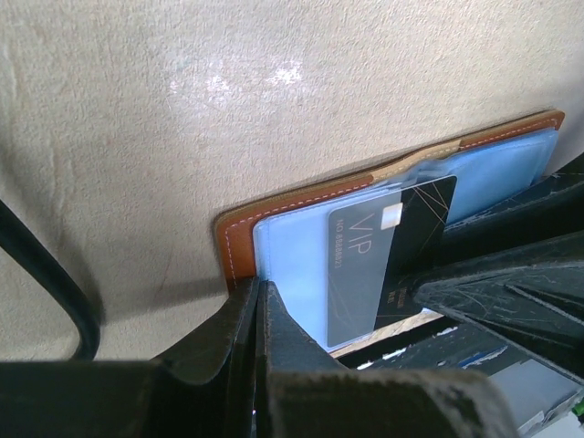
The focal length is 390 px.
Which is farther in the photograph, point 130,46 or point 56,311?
point 56,311

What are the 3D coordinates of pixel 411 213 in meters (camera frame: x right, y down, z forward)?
(0.047, -0.002, 0.157)

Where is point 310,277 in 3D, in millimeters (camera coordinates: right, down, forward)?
(7, 23, 155)

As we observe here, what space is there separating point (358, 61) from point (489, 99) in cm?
6.8

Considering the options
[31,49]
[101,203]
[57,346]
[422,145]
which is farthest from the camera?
[422,145]

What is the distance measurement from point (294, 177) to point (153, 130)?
0.160 ft

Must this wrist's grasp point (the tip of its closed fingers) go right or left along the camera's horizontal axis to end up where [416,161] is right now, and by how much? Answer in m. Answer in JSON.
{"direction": "right", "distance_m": 0.059}

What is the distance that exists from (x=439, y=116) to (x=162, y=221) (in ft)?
0.343

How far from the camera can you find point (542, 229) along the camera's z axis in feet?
0.548

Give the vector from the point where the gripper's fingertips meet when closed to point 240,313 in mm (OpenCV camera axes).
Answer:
(-1, -1, -45)

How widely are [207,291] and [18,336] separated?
0.060 metres

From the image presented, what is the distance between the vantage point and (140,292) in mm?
129

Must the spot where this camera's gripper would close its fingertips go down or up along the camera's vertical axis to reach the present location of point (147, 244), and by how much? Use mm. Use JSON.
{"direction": "up", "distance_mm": 18}

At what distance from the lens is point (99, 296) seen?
0.122m

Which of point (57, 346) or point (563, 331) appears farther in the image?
point (563, 331)

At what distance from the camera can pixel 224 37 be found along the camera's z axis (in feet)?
0.311

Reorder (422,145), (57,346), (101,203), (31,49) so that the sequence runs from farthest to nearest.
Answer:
(422,145), (57,346), (101,203), (31,49)

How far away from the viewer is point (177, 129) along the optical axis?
103 millimetres

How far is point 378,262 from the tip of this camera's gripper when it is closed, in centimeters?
5.2

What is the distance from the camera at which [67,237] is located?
0.347ft

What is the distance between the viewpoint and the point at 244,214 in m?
0.127

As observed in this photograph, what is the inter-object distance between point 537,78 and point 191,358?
0.547ft

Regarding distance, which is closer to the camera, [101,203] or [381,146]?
[101,203]

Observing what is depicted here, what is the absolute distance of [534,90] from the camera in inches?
6.41

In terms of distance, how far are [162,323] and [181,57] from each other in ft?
0.310

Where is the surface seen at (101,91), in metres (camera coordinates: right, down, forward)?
(-0.044, -0.029, 0.089)

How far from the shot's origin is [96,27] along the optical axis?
0.267ft
